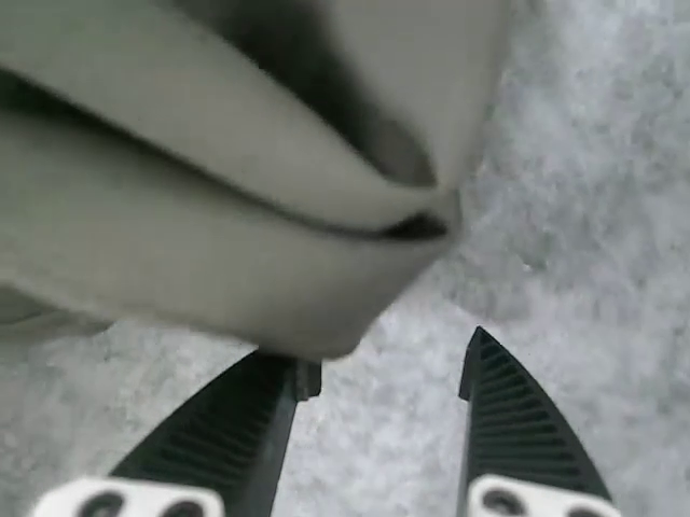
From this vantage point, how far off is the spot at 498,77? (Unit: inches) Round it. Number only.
5

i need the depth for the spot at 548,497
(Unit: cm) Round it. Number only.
7

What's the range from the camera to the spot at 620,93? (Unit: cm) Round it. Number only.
12

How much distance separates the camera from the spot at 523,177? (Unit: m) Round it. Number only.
0.13

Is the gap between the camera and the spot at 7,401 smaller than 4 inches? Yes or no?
no

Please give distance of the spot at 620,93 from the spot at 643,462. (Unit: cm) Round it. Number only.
14

